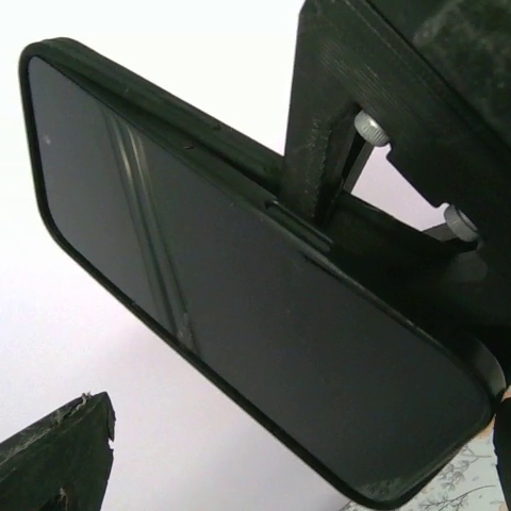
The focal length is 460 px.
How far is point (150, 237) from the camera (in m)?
0.131
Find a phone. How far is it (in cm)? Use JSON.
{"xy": [256, 287], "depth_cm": 11.1}
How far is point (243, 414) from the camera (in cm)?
48.3
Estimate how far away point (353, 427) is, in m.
0.114
